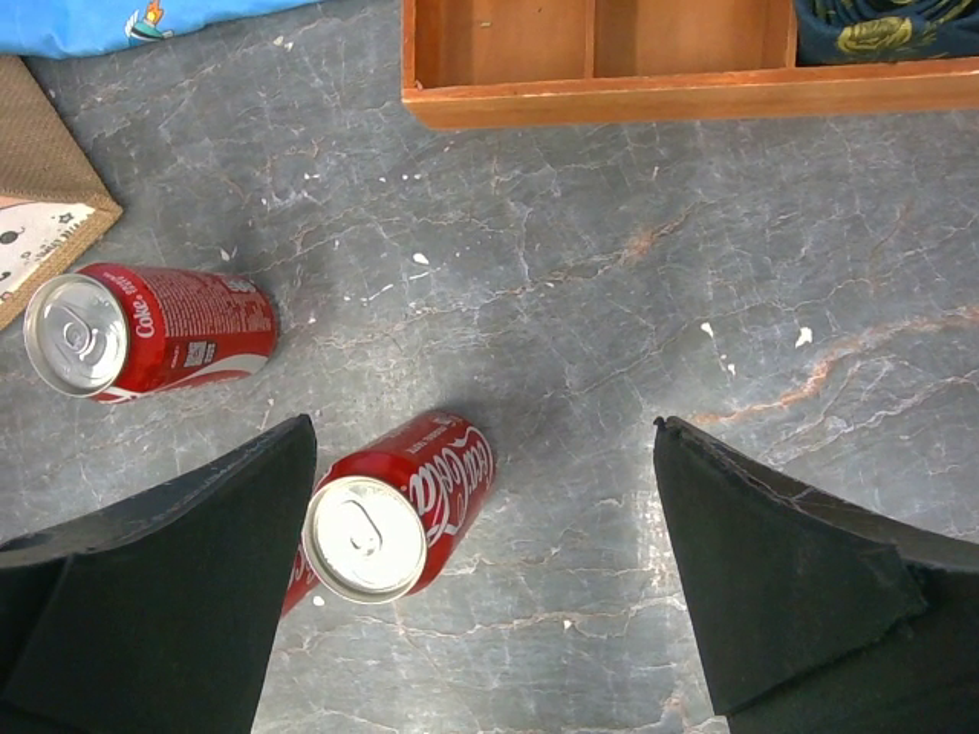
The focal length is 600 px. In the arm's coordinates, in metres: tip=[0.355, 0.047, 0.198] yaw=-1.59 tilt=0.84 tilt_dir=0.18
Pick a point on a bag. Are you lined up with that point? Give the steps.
Bag: pixel (55, 205)
Where the gripper would land, going straight down: (558, 377)
Gap right in the image ≈ -0.284 m
Gap up in the image ≈ 0.098 m
Image right, in the arm's axes = (cos(yaw), sin(yaw)) = (cos(-1.59), sin(-1.59)) = (-0.019, -1.000)
Image up, in the arm's axes = (-sin(yaw), cos(yaw)) = (1.000, -0.019)
Move = gap right * image right + gap up * image up = -0.284 * (-0.019, -1.000) + 0.098 * (1.000, -0.019) = (0.103, 0.282) m
Goal = tip + move = (0.355, 0.047) + (0.103, 0.282) = (0.458, 0.329) m
Length of the move = sqrt(0.103^2 + 0.282^2) = 0.300 m
Lined up (within 0.02 m)? 0.300 >= 0.02, so no
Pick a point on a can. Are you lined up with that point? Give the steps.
Can: pixel (113, 332)
Where the gripper would land, going straight down: (558, 377)
Gap right in the image ≈ -0.180 m
Gap up in the image ≈ 0.026 m
Image right, in the arm's axes = (cos(yaw), sin(yaw)) = (cos(-1.59), sin(-1.59)) = (-0.019, -1.000)
Image up, in the arm's axes = (-sin(yaw), cos(yaw)) = (1.000, -0.019)
Move = gap right * image right + gap up * image up = -0.180 * (-0.019, -1.000) + 0.026 * (1.000, -0.019) = (0.029, 0.180) m
Goal = tip + move = (0.355, 0.047) + (0.029, 0.180) = (0.384, 0.227) m
Length of the move = sqrt(0.029^2 + 0.180^2) = 0.182 m
Lined up (within 0.02 m)? 0.182 >= 0.02, so no
